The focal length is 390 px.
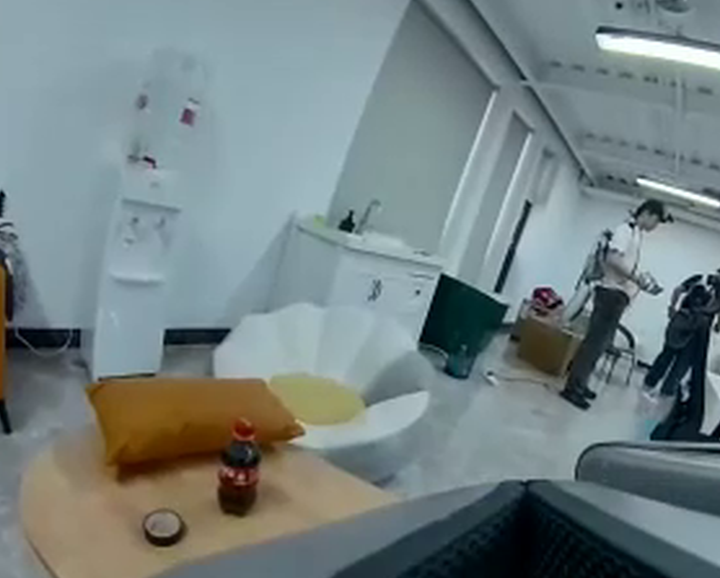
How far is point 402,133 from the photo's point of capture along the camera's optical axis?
8.982 ft

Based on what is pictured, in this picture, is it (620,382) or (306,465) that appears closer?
(306,465)

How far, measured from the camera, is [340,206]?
2.581m

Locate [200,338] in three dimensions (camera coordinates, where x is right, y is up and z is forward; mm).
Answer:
(-832, -246, 2140)

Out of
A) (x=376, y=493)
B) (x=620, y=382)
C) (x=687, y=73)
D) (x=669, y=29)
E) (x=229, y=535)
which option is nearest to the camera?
(x=229, y=535)

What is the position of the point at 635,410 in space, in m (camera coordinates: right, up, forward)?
(2.345, -1.122, 2.765)

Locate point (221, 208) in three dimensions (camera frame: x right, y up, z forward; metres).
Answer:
(-0.689, 0.385, 2.025)

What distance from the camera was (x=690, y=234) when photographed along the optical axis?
10.930 ft

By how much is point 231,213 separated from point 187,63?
0.754 m

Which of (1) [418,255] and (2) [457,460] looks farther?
(1) [418,255]

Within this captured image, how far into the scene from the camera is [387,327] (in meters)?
1.872

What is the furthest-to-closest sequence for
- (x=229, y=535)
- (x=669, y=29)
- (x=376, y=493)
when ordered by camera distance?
(x=669, y=29), (x=376, y=493), (x=229, y=535)

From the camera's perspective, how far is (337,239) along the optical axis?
206.9cm

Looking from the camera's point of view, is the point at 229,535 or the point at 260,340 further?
the point at 260,340

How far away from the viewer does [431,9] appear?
240.8cm

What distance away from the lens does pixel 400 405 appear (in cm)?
148.8

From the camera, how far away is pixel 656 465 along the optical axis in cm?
8.2

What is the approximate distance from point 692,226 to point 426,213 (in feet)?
10.354

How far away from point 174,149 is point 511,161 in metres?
3.387

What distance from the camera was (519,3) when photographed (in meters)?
2.418

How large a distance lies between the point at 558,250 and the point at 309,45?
3426 mm

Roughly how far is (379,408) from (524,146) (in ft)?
11.889

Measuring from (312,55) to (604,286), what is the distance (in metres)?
2.505
